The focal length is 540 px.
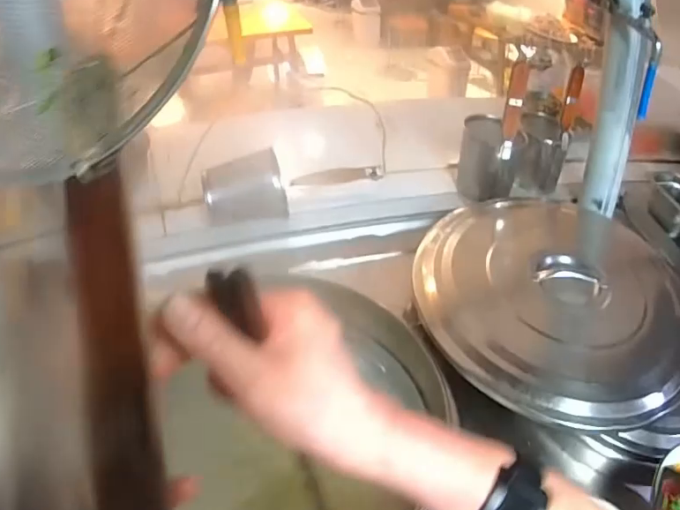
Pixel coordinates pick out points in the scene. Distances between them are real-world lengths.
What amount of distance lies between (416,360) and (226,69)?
301.6 cm

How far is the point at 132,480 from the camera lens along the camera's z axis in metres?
0.221

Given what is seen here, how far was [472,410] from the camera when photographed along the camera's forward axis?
2.526 feet

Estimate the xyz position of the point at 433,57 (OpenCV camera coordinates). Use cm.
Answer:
(63.1, -123.1, 319.6)

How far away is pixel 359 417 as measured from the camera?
24.3 cm

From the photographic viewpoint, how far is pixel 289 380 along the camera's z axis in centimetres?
23.6

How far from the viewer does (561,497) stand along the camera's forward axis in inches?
10.06

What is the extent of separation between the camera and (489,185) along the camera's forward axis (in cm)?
108.8

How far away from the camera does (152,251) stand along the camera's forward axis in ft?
3.043

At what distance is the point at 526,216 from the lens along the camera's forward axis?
109.2 centimetres

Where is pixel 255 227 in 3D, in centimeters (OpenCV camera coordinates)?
(-14.8, -4.9, 96.3)

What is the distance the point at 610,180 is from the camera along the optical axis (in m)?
1.052

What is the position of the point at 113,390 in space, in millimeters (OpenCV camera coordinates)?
(-107, 63, 236)
